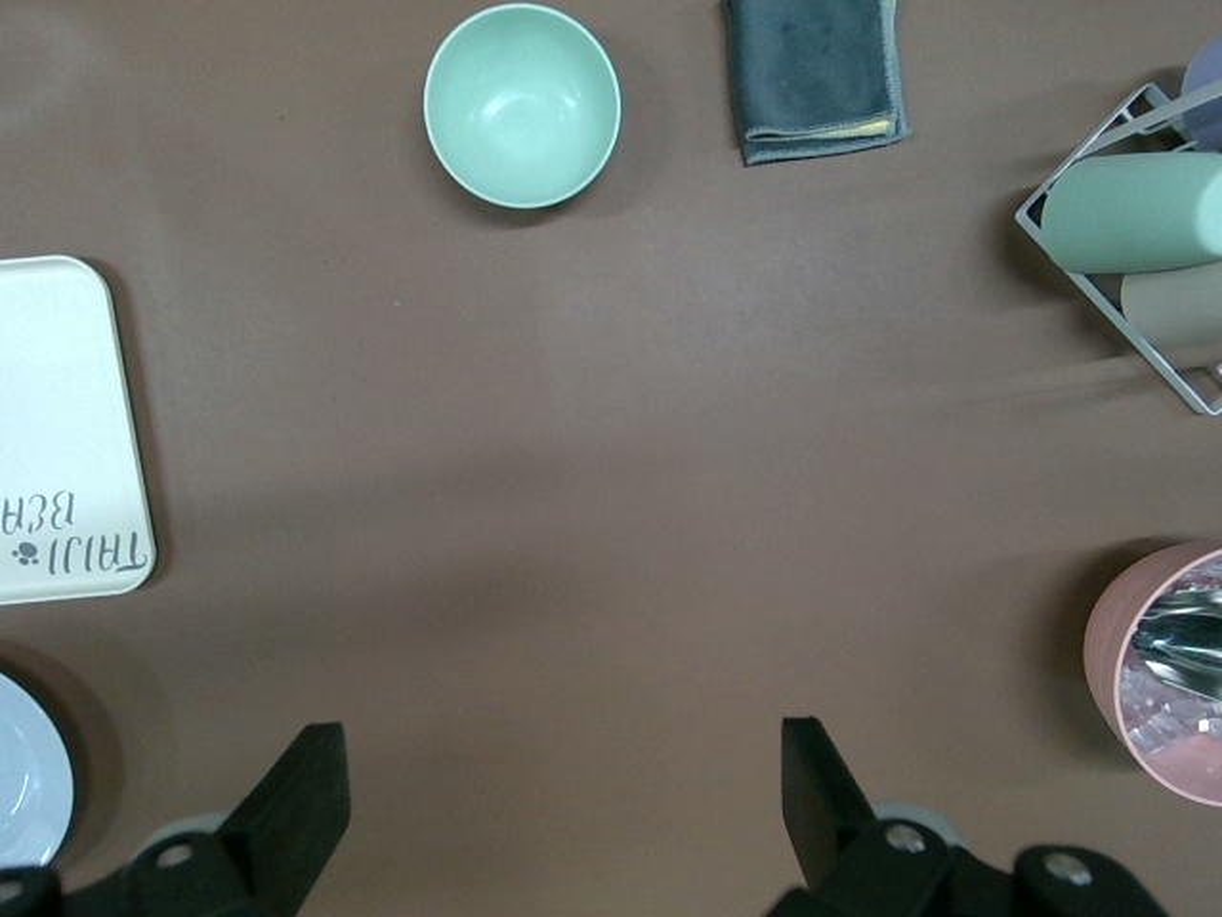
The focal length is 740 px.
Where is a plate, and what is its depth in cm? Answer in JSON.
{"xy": [73, 507], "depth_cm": 58.7}
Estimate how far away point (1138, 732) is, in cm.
57.7
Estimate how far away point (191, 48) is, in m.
0.55
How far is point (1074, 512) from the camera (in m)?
0.60
